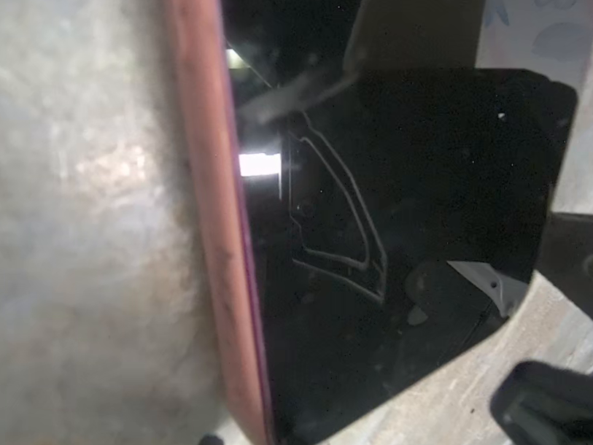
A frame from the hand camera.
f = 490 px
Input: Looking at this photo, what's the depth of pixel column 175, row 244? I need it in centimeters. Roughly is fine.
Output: 7 centimeters
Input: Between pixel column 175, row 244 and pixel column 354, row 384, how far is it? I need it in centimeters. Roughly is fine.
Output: 5 centimeters
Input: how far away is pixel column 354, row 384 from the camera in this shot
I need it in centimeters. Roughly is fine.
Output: 10 centimeters
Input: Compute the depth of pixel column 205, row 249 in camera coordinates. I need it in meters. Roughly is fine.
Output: 0.07 meters
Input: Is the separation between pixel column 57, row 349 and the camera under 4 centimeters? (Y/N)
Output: N
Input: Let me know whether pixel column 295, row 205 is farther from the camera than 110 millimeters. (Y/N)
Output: N
